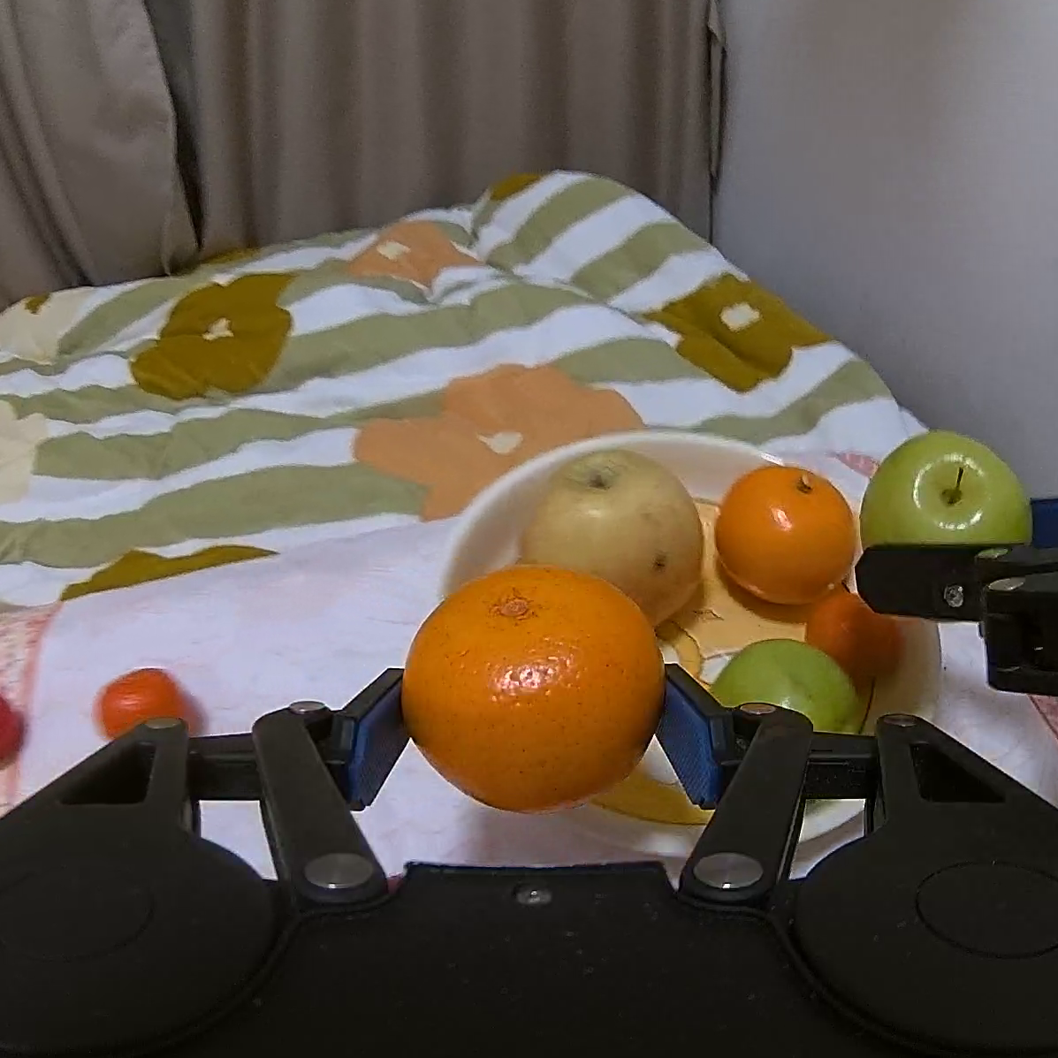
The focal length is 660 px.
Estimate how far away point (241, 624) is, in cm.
27.2
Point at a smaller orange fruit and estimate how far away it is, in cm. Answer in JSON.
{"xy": [853, 635], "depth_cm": 22.2}
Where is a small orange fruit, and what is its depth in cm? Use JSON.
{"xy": [142, 699], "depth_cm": 21.1}
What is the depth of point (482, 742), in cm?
11.9
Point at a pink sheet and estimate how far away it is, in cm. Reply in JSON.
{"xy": [235, 608], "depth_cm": 27.9}
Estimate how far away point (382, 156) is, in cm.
107.6
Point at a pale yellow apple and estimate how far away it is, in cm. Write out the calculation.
Pixel: (616, 527)
Endpoints: (540, 490), (702, 565)
Size in the image = sqrt((702 - 540)^2 + (565 - 490)^2) = 179 px
Physical size ≈ 6.6 cm
Distance from the camera = focal length * physical size / size in the image = 660 * 6.6 / 179 = 24.3 cm
